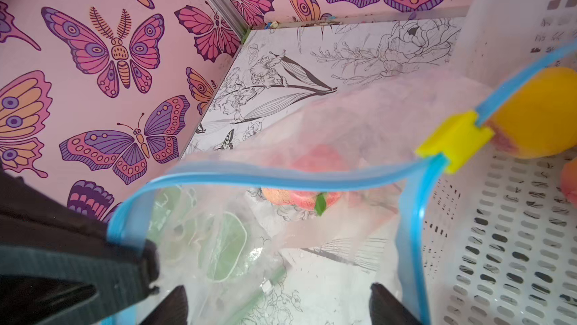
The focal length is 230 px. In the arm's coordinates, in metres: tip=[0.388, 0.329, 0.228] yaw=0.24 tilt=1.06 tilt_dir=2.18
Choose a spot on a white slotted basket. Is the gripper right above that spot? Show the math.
White slotted basket: at (513, 254)
Going straight down, the gripper lands at: (381, 300)
Offset right in the picture ≈ 0.123 m
Offset up in the picture ≈ 0.036 m
Picture right, in the arm's axes = (cos(yaw), sin(yaw)) = (cos(0.24), sin(0.24)) = (0.971, 0.238)
Picture up, in the arm's axes = (-sin(yaw), cos(yaw)) = (-0.238, 0.971)
Move = offset right × picture right + offset up × picture up = 0.123 × (0.971, 0.238) + 0.036 × (-0.238, 0.971) = (0.111, 0.064) m
New position = tip + move = (0.388, 0.329) + (0.111, 0.064) = (0.499, 0.393) m
Distance to move = √(0.111² + 0.064²) = 0.128 m
Lined up (within 0.02 m)? 0.128 ≥ 0.02, so no
